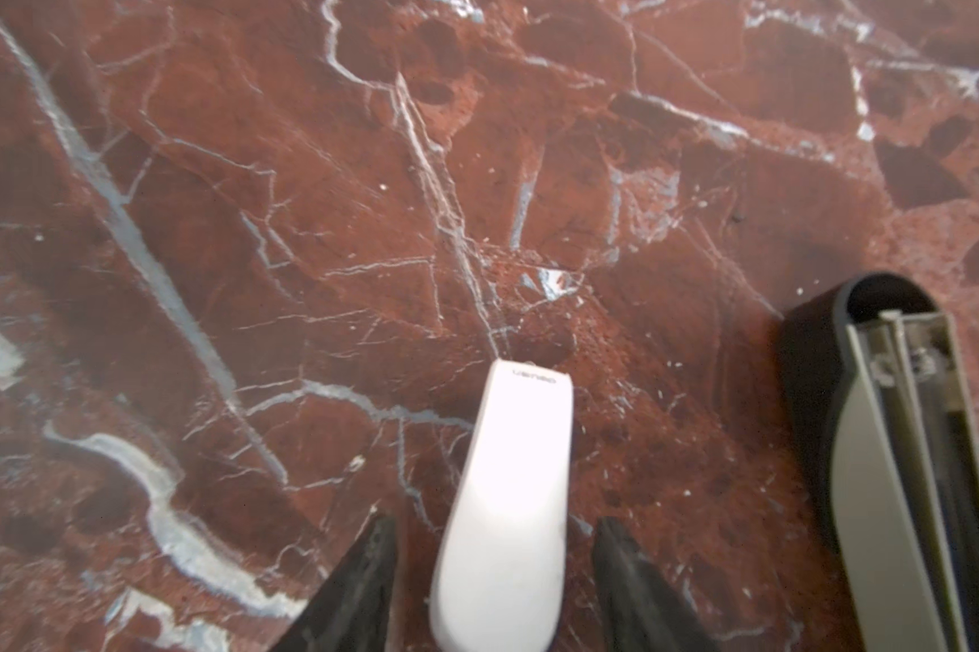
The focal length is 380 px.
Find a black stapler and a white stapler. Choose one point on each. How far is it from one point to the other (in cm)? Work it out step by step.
Black stapler: pixel (902, 472), depth ≈ 8.7 cm
White stapler: pixel (507, 489), depth ≈ 7.9 cm
Difference across the image ≈ 9.1 cm
Depth difference = 8.7 - 7.9 = 0.8 cm
Distance = sqrt(difference across the image^2 + depth difference^2) = sqrt(9.1^2 + 0.8^2) = 9.1 cm
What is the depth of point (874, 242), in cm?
12.5
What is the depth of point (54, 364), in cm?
12.1
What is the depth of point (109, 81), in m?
0.14
